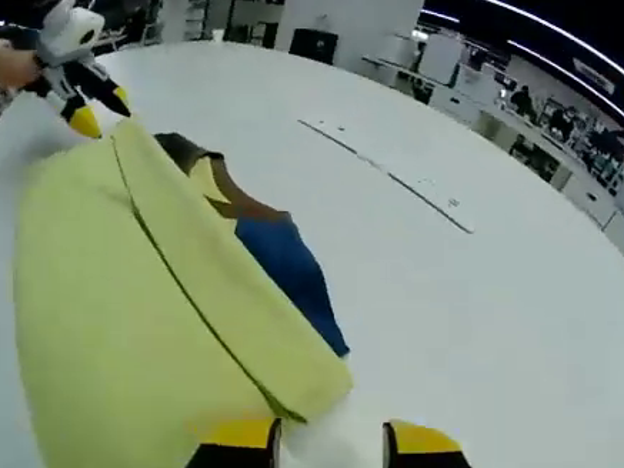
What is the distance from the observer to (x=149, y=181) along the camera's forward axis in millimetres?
231

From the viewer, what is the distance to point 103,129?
31.9 cm

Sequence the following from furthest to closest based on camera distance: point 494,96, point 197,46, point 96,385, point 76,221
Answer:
point 494,96 → point 197,46 → point 76,221 → point 96,385

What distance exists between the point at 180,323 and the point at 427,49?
2397 millimetres

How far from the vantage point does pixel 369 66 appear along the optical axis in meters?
2.401

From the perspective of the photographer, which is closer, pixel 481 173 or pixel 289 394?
pixel 289 394

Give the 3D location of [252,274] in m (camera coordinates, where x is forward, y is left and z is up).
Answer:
(0.173, 0.035, -0.023)

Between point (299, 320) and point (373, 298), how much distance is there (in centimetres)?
6.0

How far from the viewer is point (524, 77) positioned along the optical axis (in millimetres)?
4179

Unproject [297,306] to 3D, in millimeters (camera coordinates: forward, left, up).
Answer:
(171, 8, -42)

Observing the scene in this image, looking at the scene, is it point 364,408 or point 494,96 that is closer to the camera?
point 364,408

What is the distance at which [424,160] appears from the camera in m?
0.426

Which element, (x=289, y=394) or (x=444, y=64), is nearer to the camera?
(x=289, y=394)

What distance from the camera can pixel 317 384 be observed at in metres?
0.135

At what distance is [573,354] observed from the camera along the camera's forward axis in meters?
0.189

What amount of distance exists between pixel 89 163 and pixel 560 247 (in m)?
0.638

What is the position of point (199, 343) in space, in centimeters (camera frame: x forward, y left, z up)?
(14.2, 6.0, -5.5)

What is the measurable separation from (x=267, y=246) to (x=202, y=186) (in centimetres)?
9.5

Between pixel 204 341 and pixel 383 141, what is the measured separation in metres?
0.393

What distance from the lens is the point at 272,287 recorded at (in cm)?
16.8

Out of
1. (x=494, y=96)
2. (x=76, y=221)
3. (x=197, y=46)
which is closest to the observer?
(x=76, y=221)

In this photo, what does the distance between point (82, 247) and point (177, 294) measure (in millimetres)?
93

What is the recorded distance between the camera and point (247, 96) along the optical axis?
1.636 feet
